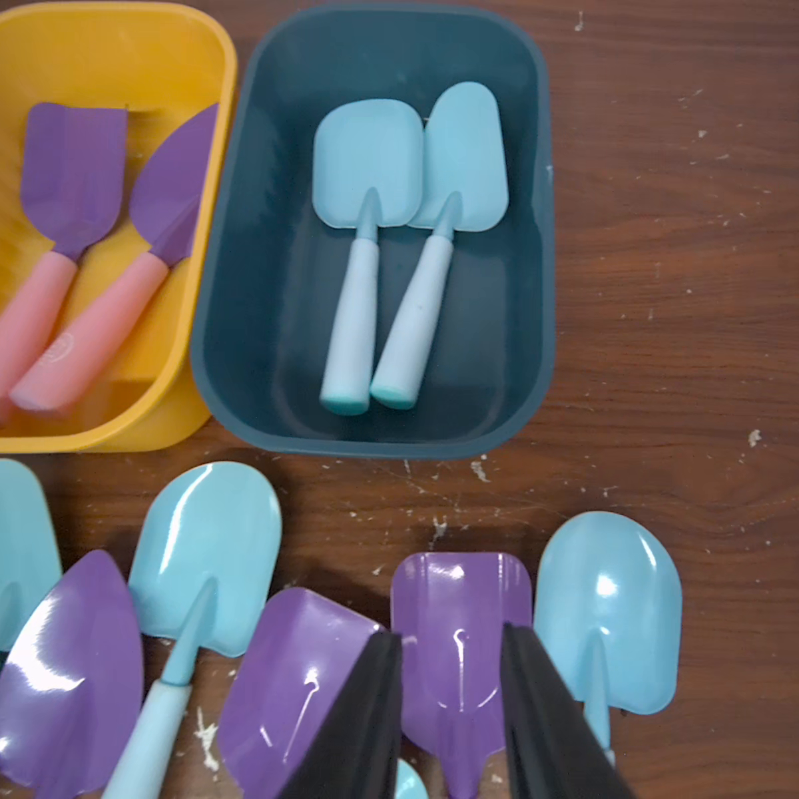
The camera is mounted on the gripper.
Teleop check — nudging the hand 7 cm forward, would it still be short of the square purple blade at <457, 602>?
yes
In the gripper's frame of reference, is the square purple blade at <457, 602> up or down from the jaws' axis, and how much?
9.9 cm down
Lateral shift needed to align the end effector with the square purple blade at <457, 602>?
0.7 cm right
